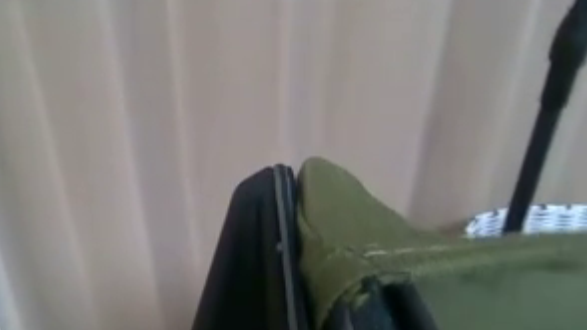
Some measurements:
The depth of pixel (150, 315) is 882 millimeters.
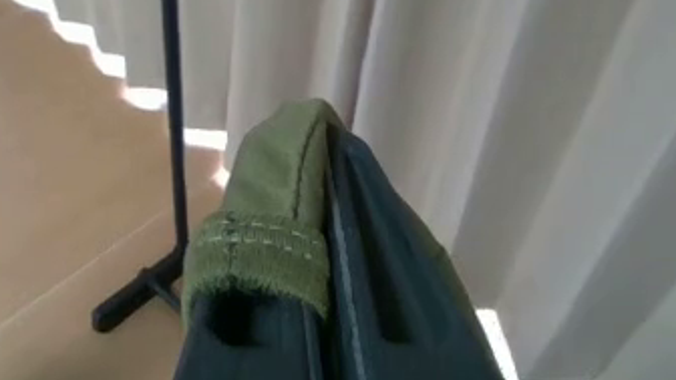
The depth of pixel (628, 236) is 809 millimeters.
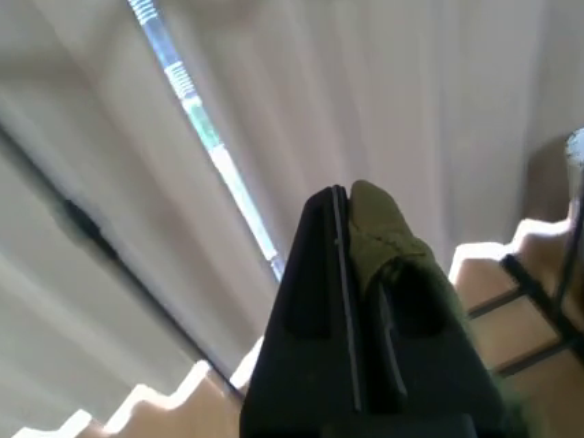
The depth of pixel (326, 40) is 679 millimeters.
